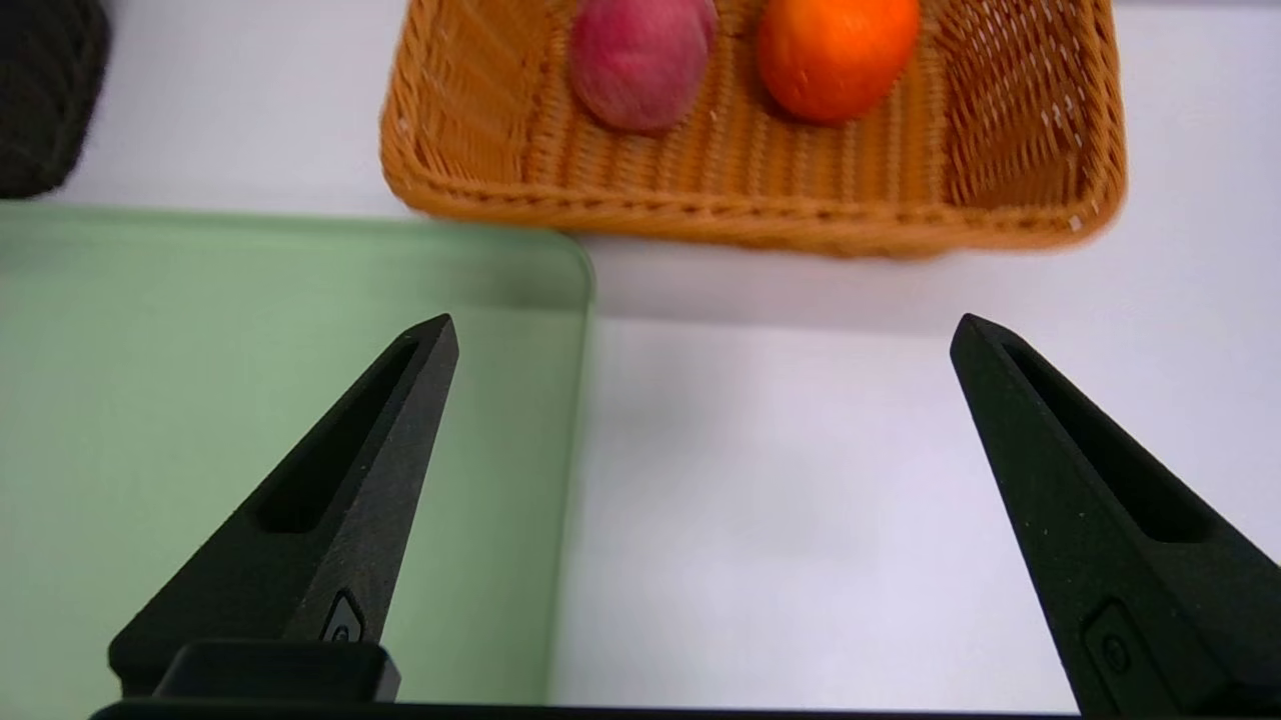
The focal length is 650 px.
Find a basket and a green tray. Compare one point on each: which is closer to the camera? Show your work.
Basket: at (981, 166), depth: about 31.4 cm
Green tray: at (255, 306), depth: about 35.0 cm
Depths: 31.4 < 35.0
Closer: basket
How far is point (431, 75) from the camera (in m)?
0.29
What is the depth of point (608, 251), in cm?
35.6
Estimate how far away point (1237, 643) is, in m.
0.07
